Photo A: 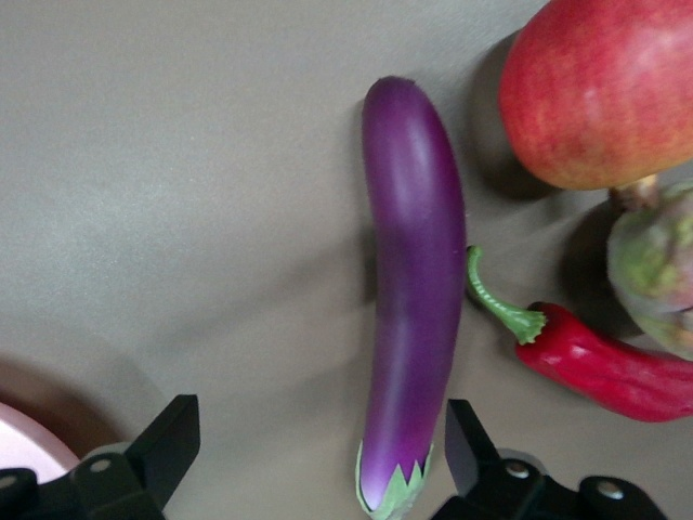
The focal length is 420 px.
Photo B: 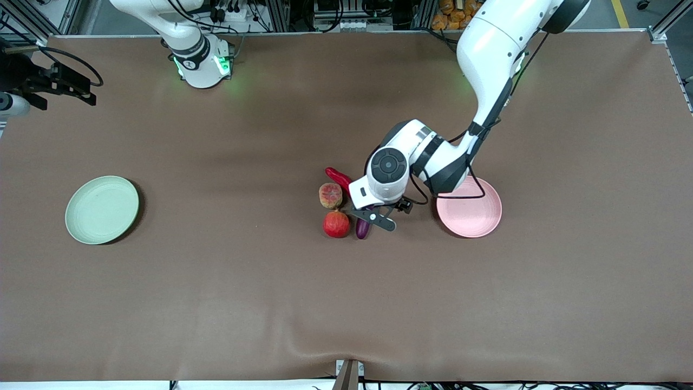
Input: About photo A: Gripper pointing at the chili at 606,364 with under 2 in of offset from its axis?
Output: no
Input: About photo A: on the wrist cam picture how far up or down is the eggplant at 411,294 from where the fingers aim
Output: 1.9 in up
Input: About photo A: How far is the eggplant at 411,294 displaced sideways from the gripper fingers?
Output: 1.4 in to the right
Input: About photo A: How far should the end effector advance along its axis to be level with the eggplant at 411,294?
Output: 0.7 in
